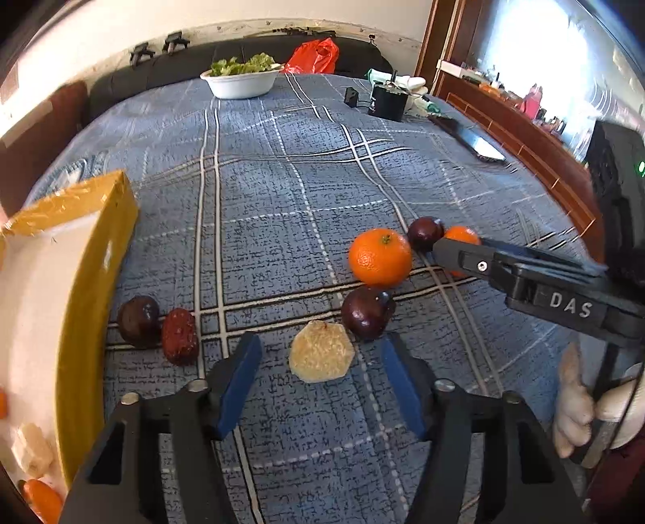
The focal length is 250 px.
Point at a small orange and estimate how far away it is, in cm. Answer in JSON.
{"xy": [379, 253], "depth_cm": 13.3}
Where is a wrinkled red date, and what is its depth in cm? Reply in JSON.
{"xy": [180, 344], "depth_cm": 10.2}
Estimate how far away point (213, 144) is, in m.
0.228
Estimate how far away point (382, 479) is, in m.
0.086
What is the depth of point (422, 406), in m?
0.063
